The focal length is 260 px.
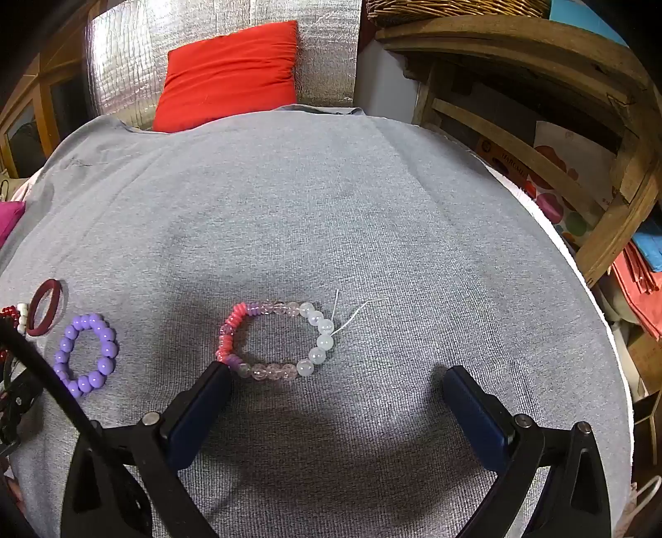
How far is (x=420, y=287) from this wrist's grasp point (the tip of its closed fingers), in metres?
0.063

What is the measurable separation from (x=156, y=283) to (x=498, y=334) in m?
0.204

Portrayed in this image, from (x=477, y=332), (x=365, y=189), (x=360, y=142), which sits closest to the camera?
(x=477, y=332)

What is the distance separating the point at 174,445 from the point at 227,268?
105 millimetres

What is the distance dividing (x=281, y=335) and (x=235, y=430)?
50 millimetres

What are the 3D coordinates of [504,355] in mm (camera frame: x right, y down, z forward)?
(93, 35, 115)

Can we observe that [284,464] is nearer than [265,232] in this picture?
Yes

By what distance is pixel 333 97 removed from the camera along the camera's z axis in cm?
64.9

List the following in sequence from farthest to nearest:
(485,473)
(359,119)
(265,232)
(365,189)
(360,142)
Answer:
(359,119) → (360,142) → (365,189) → (265,232) → (485,473)

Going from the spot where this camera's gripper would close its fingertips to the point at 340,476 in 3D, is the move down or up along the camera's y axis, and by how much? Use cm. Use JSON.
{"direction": "down", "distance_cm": 3.6}

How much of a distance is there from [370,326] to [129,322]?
136mm

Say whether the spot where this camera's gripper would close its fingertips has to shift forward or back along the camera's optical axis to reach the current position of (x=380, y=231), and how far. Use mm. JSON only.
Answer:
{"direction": "forward", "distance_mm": 38}

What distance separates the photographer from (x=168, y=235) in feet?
0.501

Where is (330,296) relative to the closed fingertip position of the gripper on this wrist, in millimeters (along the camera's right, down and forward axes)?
(-3, -34, 5)

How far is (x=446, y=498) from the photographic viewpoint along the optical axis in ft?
0.242

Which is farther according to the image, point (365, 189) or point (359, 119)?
point (359, 119)

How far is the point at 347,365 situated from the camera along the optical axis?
0.368 ft

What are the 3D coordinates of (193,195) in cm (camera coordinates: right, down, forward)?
(-12.4, -8.5, 18.7)

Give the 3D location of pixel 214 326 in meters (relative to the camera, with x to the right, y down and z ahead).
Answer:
(-0.061, 0.017, 0.118)

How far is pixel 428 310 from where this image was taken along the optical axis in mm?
131

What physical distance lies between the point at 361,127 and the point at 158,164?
0.947ft

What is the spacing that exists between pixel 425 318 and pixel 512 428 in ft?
0.252

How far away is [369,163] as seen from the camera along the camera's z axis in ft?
0.759

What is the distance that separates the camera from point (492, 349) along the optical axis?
117 millimetres

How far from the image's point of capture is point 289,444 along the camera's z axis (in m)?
0.089

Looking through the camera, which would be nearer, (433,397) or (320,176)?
(433,397)

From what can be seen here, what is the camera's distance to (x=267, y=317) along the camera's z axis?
0.125 metres
